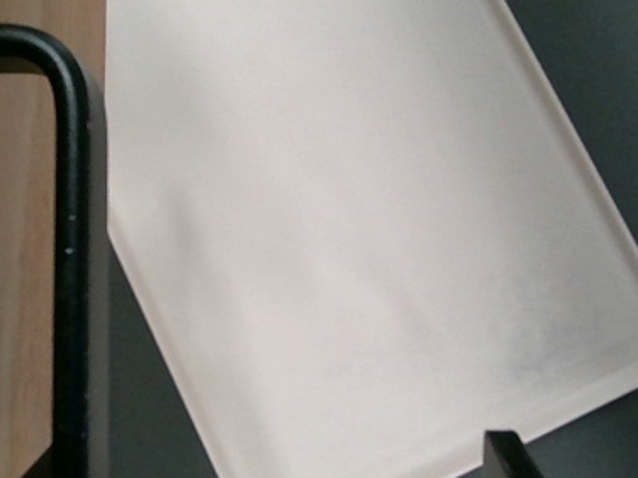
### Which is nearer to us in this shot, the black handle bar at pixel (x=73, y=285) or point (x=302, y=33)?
black handle bar at pixel (x=73, y=285)

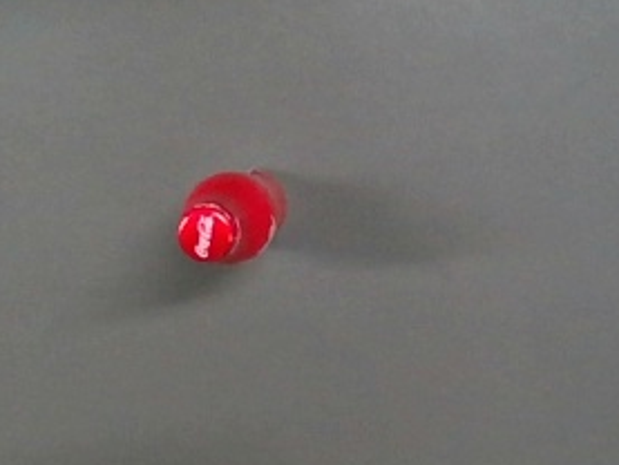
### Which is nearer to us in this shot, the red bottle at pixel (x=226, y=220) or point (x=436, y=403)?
red bottle at pixel (x=226, y=220)

